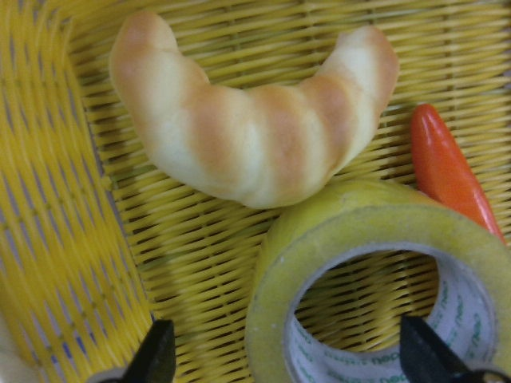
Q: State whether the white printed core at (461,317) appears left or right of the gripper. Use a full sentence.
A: With respect to the fingers, the white printed core at (461,317) is located on the right.
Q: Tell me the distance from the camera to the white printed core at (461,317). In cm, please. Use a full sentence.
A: In camera coordinates, the white printed core at (461,317) has a depth of 16.2 cm.
